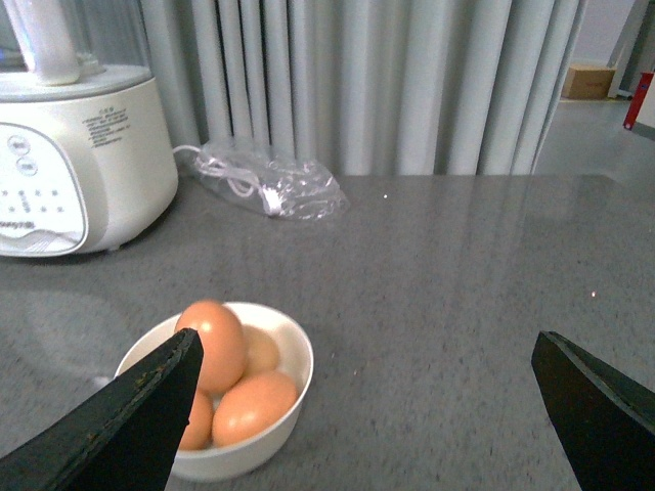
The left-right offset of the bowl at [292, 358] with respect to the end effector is 3.3 centimeters left.
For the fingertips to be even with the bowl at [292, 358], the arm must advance 12.6 centimeters.
